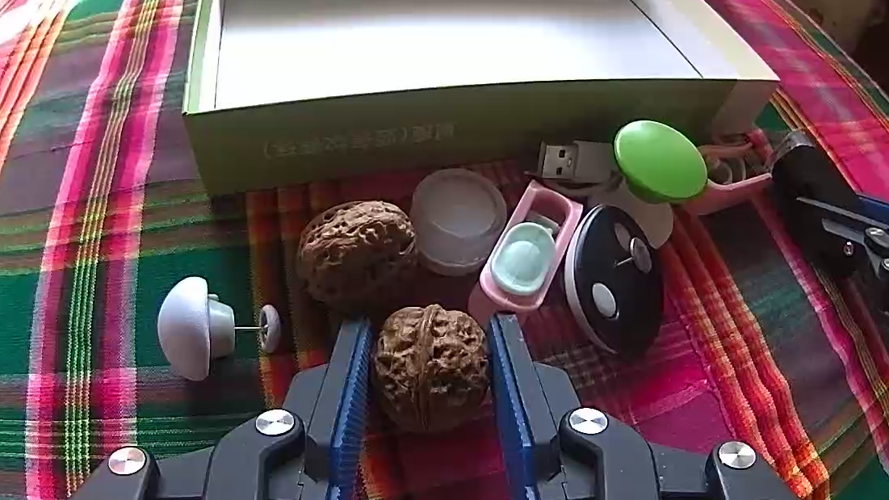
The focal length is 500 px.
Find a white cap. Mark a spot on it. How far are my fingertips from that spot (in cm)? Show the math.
Where the fingertips would meet: at (425, 329), depth ≈ 13.1 cm
White cap: at (457, 217), depth ≈ 13.6 cm
Ahead = object depth − fingertip depth = 13.6 − 13.1 = 0.5 cm
Right of the fingertips ≈ 0.9 cm
Down from the fingertips ≈ -3.0 cm
Straight-line distance = √(ahead² + right² + down²) = √(0.5² + 0.9² + (-3.0)²) = 3.2 cm
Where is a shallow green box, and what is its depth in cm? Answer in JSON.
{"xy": [345, 136], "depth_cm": 14.4}
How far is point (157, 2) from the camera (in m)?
0.223
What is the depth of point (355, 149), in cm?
15.0
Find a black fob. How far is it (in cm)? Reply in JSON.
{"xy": [613, 282], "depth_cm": 12.6}
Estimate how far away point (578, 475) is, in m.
0.069
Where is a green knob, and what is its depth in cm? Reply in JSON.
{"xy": [659, 161], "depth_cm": 14.2}
